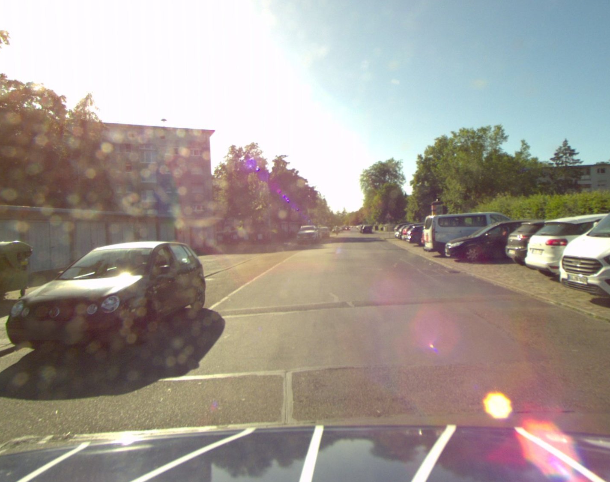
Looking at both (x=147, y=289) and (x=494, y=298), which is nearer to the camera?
(x=147, y=289)

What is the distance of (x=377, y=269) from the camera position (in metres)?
14.3

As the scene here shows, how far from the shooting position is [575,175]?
7258 cm

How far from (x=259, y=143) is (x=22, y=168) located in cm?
3682

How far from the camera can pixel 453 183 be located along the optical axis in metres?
34.5

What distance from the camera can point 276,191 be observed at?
181 feet

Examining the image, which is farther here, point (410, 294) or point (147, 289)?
point (410, 294)

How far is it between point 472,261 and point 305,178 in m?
48.6

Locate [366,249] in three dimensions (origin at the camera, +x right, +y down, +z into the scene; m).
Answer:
(3.95, 0.56, 24.47)

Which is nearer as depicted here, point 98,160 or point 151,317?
point 151,317

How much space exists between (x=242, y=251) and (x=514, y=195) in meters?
22.8

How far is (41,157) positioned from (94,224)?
15187 mm

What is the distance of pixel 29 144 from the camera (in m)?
30.3

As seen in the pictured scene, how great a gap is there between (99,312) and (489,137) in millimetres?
35453

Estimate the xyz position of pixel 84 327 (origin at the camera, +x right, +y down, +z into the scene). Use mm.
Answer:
(-2731, 1077, 4990)

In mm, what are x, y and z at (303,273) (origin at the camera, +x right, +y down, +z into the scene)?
(-39, 1164, 14238)

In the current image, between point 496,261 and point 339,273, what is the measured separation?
259 inches

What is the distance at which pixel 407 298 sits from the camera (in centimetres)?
870

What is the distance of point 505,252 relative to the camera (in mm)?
13035

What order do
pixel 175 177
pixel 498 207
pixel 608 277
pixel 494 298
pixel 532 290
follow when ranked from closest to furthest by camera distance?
1. pixel 608 277
2. pixel 494 298
3. pixel 532 290
4. pixel 498 207
5. pixel 175 177

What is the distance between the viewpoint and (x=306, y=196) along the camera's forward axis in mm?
60454

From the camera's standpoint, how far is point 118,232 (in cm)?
2333

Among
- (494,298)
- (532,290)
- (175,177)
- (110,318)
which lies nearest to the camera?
(110,318)
